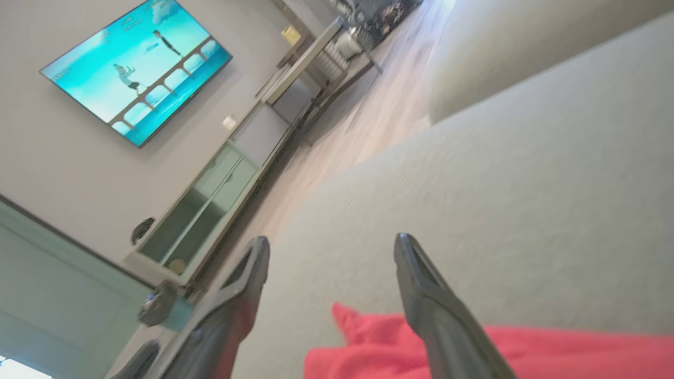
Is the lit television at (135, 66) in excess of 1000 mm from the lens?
yes
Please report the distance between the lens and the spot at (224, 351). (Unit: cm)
6.6 cm
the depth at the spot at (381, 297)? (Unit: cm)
23.1 cm
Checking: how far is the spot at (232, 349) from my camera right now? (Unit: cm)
7.1 cm
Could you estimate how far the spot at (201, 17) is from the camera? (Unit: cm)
275.9 cm
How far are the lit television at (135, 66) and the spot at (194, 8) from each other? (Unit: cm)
85.1 cm
